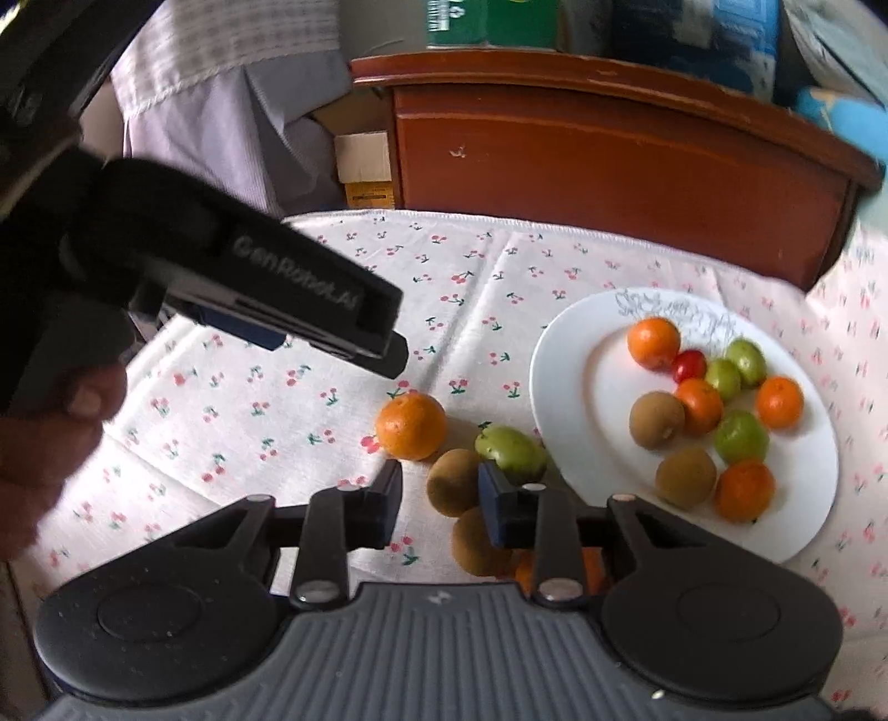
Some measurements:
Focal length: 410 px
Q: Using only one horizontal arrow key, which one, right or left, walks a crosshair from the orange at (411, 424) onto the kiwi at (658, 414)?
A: right
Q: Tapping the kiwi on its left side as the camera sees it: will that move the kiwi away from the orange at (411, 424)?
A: yes
